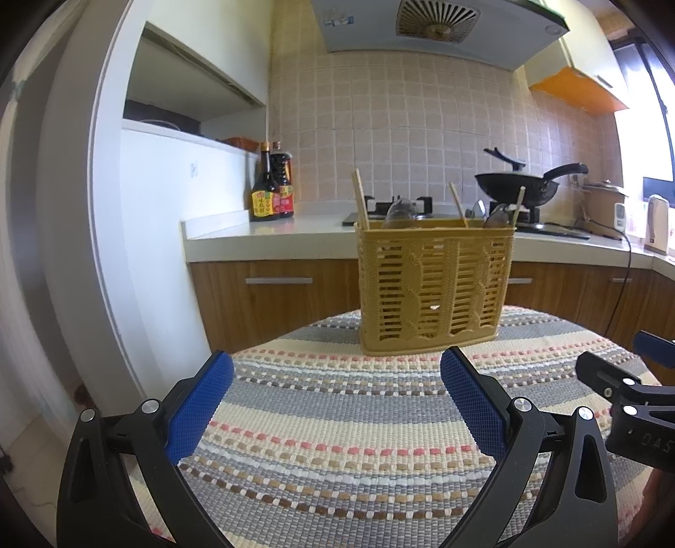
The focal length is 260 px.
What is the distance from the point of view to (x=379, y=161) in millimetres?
950

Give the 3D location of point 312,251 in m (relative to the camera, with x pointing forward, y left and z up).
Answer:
(0.477, 0.046, 0.052)

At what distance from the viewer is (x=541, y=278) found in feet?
1.491

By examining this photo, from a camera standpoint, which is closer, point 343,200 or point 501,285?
point 501,285

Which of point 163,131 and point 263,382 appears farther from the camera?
point 163,131

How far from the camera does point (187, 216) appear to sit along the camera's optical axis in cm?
50.9

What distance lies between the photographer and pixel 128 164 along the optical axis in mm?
305

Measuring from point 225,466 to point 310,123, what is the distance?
3.618 feet

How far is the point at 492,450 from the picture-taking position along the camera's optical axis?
0.058m

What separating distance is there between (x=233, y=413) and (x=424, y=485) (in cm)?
17.9

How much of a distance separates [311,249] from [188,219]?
0.296 metres

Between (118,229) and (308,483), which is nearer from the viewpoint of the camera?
(308,483)

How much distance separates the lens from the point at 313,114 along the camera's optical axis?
0.911 meters

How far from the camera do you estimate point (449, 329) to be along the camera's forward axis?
0.278 m

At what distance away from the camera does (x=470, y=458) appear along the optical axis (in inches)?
5.70

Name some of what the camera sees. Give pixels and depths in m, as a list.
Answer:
- striped woven cloth (338, 426): 0.196 m
- yellow slotted utensil holder (436, 291): 0.260 m

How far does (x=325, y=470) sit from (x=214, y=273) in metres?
0.478

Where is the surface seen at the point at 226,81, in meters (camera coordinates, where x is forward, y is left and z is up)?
(0.604, 0.361, 0.643)
